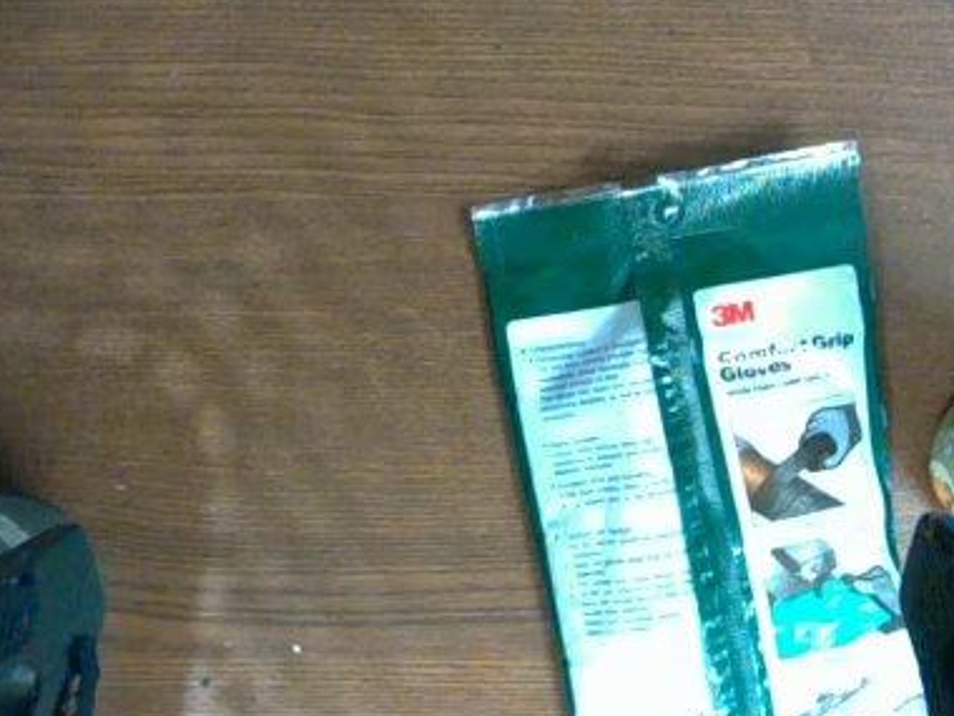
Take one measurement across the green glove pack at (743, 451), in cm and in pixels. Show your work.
Physical span ≈ 13.4 cm
Edge pixels: (525, 478), (883, 434)
Span in the image = √((883 - 525)² + (478 - 434)²) = 361 px
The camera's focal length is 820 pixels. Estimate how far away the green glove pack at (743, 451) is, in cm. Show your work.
Depth = focal length × physical span / span in the image = 820 × 13.4 / 361 = 30.4 cm
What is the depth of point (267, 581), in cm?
31.0
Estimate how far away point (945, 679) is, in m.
0.09
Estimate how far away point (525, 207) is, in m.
0.31
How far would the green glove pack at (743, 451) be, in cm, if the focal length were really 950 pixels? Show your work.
Depth = focal length × physical span / span in the image = 950 × 13.4 / 361 = 35.3 cm
